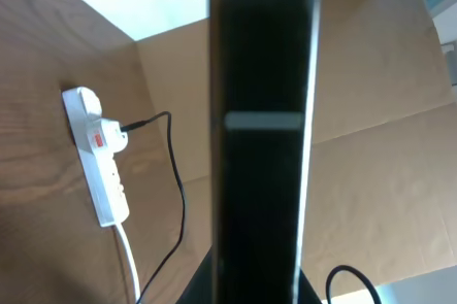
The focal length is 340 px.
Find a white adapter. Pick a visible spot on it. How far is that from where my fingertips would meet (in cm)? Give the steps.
Where the fingertips would meet: at (247, 256), depth: about 9.5 cm
White adapter: at (100, 139), depth: about 46.6 cm
Forward = object depth - fingertip depth = 46.6 - 9.5 = 37.1 cm
Right of the fingertips: about -20.9 cm
Down from the fingertips: about -3.2 cm
Total distance = sqrt(forward^2 + right^2 + down^2) = sqrt(37.1^2 + (-20.9)^2 + (-3.2)^2) = 42.7 cm
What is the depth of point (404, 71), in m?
0.874
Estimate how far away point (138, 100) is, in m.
0.815
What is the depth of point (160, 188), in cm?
77.4
